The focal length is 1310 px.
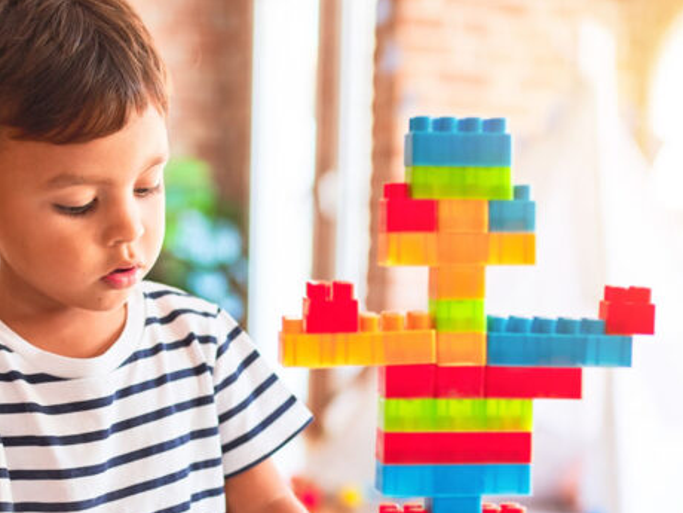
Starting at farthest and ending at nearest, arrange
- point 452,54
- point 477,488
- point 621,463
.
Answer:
1. point 452,54
2. point 621,463
3. point 477,488

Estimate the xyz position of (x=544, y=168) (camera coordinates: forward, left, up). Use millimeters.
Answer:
(3720, -575, 248)

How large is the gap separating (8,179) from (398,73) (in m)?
4.30

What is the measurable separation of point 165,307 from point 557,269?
2705 mm

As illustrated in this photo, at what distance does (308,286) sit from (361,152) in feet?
17.1

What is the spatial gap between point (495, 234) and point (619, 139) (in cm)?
304

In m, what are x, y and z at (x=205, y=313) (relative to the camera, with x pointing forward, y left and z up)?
(1.02, 0.10, -0.04)

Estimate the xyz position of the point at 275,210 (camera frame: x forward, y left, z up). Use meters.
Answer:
(6.90, 0.34, 0.24)

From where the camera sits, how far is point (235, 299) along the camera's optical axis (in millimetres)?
6965

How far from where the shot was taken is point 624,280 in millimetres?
3495

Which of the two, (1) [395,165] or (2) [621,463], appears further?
(1) [395,165]

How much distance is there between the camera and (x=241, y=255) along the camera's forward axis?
7029 mm

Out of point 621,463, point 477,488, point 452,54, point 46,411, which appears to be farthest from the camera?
point 452,54

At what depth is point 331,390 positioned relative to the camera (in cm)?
584

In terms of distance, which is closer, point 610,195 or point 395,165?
point 610,195

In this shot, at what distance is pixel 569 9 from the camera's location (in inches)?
208

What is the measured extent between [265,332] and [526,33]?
2.38 meters

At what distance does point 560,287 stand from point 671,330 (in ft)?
1.05

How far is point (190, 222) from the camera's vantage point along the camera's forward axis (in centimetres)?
674

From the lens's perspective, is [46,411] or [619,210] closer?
[46,411]

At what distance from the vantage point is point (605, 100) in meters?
3.60

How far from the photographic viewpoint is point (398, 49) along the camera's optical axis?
16.6ft

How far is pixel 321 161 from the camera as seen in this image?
602cm
